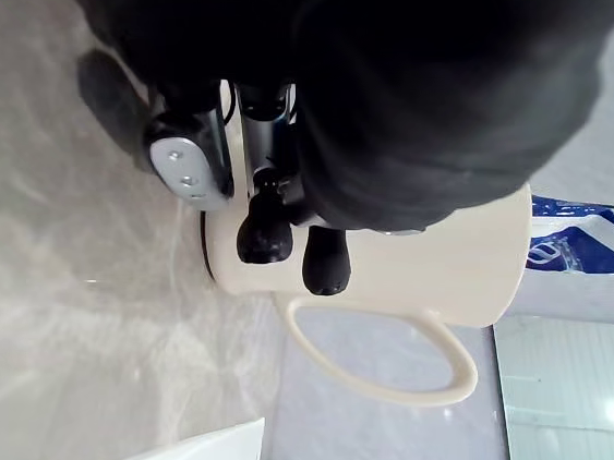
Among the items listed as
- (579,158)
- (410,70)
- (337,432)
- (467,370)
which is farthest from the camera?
(579,158)

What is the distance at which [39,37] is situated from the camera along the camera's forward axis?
6.6cm

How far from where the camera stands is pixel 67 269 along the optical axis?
0.253ft

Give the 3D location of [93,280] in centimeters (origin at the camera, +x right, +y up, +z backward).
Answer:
(-5.4, -1.3, -8.5)

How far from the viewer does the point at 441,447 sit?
41.4cm

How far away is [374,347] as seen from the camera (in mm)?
469

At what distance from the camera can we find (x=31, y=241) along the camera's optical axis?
0.068 meters

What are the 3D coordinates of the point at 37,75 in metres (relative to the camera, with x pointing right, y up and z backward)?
(-0.053, 0.031, -0.067)

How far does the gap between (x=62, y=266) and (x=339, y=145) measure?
0.067 m

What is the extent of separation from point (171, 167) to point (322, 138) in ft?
0.153

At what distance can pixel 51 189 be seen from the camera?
72 mm

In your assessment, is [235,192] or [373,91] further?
[235,192]

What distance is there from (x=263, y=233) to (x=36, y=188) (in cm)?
5.4

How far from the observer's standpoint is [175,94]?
0.079 metres

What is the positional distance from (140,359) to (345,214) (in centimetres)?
8.4

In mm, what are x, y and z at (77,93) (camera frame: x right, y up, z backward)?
(-52, 31, -77)

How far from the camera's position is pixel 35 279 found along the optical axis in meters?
0.069

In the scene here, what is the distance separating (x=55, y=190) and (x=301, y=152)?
0.176 feet

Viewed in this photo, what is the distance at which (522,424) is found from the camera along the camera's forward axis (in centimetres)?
42.5

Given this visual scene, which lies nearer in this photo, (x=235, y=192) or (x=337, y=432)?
(x=235, y=192)

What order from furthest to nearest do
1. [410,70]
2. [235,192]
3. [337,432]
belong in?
1. [337,432]
2. [235,192]
3. [410,70]

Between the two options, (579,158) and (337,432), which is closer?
(337,432)
